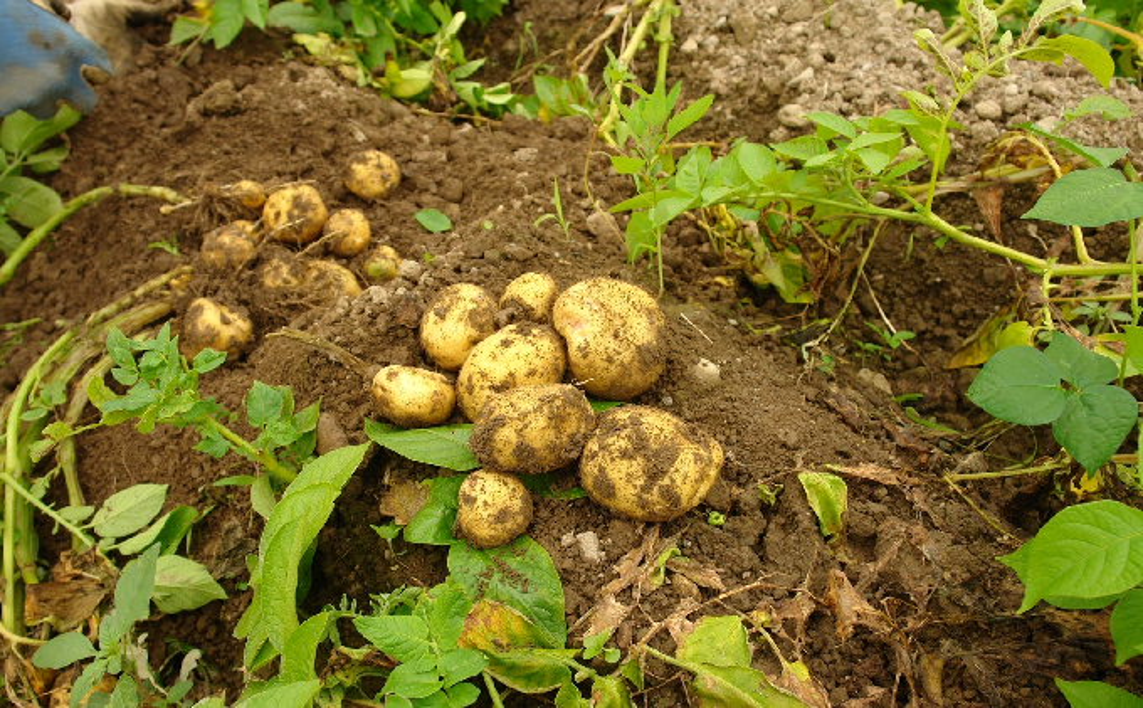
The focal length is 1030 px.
the dirt-covered potato at (647,463) measured width - 5.9 centimetres.
the pile of potato at (548,404) width - 18.4 centimetres.
est. distance the dirt-covered potato at (647,463) to the pile of potato at (548,404) - 6.1 centimetres.
